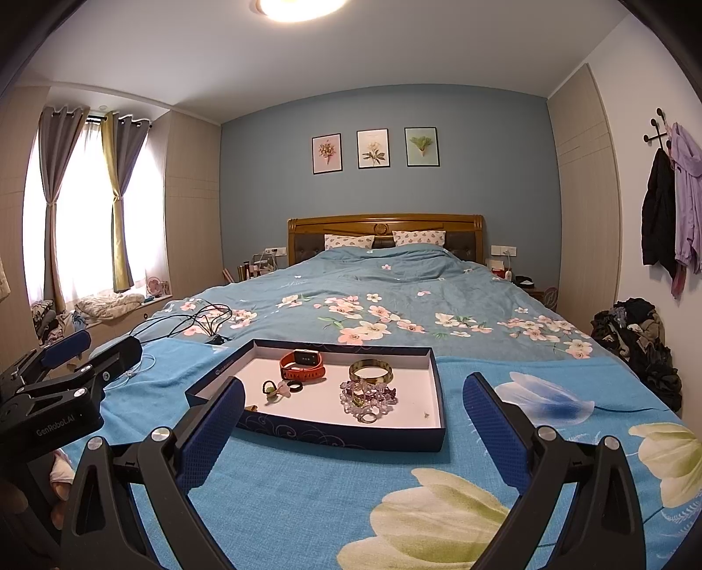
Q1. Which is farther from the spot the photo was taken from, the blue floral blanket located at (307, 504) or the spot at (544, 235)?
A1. the spot at (544, 235)

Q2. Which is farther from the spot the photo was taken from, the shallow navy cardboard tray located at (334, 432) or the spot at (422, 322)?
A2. the spot at (422, 322)

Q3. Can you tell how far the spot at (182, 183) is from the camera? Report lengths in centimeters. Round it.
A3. 212 centimeters

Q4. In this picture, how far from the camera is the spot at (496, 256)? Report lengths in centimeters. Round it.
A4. 217 centimeters

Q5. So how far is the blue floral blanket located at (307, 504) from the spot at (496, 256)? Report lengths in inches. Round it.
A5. 98 inches

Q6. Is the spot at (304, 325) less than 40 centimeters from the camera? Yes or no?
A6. no

